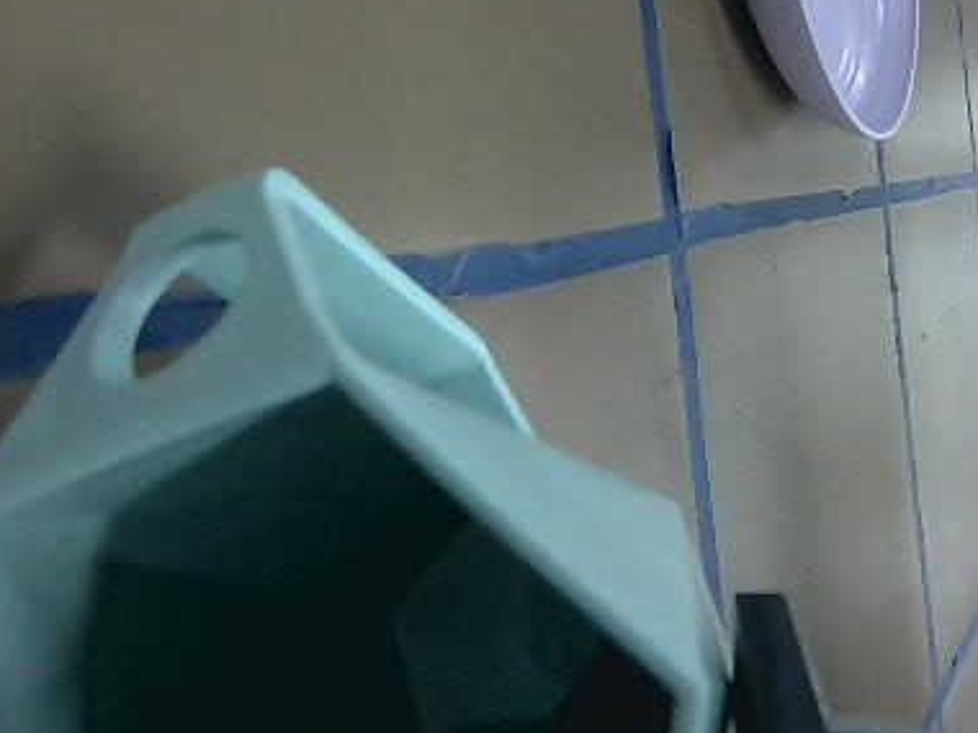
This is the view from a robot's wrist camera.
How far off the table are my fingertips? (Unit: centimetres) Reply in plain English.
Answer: The drop is 7 cm.
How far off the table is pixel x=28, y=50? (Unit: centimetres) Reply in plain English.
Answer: Its height is 0 cm.
